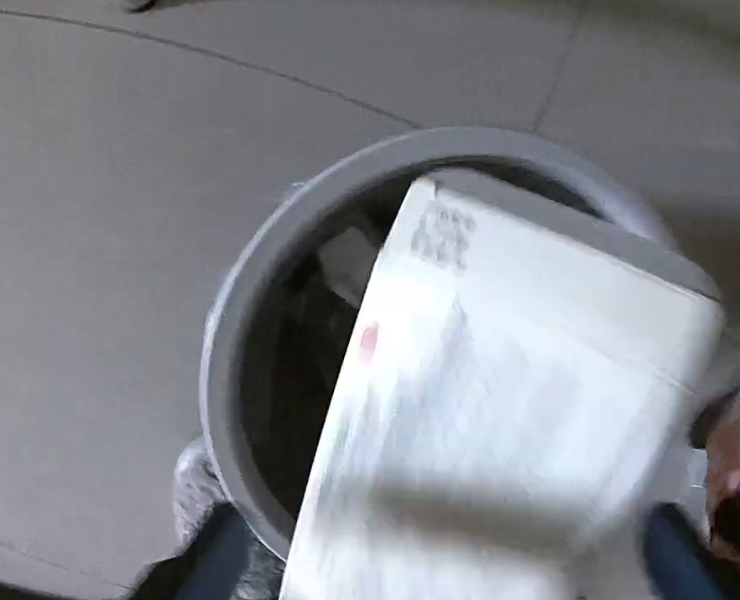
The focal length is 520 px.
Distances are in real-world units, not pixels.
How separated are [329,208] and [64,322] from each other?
0.352 m

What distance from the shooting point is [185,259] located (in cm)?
43.8

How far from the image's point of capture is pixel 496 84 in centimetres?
44.2

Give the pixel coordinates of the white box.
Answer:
(506, 412)

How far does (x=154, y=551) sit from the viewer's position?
49.2 cm

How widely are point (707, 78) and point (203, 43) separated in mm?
539

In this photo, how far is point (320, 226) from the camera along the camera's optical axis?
0.224 m

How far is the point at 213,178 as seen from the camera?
426mm

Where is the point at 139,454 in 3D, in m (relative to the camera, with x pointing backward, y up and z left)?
(-0.468, -0.147, 0.237)

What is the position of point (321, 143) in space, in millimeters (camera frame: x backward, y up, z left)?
(-433, 136, 44)

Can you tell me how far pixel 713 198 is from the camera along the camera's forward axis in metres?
0.510

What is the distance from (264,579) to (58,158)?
42.4 cm

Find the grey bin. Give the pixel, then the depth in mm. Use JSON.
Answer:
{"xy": [225, 345], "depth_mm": 214}

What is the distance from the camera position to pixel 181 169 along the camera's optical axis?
420 mm

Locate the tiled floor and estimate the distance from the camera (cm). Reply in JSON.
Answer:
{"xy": [61, 169], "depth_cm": 39.8}

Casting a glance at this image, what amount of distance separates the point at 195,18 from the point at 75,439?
1.348 ft

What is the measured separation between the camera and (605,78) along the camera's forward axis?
0.455 m
